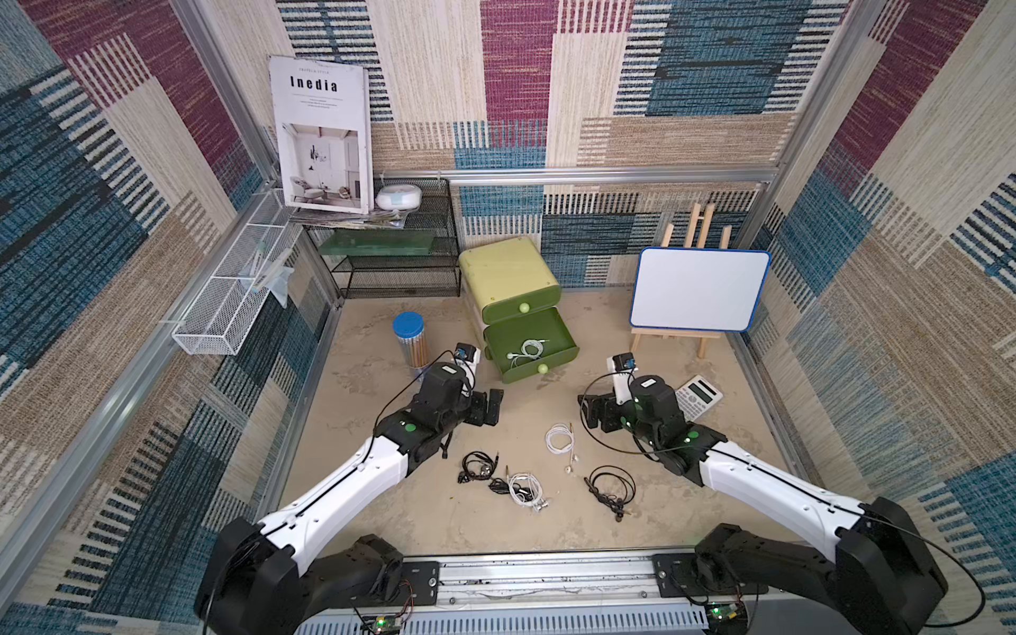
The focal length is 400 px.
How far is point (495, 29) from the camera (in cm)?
73.9
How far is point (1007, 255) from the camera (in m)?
0.536
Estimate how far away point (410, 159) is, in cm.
94.1
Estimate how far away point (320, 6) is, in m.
0.712
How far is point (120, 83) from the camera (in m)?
0.590
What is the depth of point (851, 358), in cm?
79.1
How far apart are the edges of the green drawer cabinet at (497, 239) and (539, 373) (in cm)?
35.7
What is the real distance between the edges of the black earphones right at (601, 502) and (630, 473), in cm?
9.1
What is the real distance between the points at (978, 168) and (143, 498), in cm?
131.6
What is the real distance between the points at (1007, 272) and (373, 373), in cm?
117.4
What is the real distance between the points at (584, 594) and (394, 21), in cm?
110.4
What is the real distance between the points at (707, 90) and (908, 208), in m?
0.423
